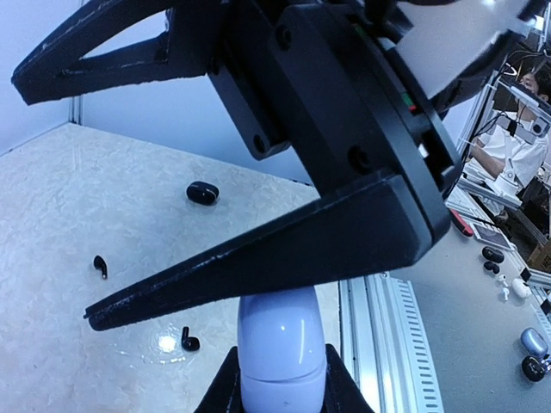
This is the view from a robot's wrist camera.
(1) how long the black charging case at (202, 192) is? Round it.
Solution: It's 6 cm long.
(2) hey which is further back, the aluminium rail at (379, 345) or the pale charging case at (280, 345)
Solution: Looks like the aluminium rail.
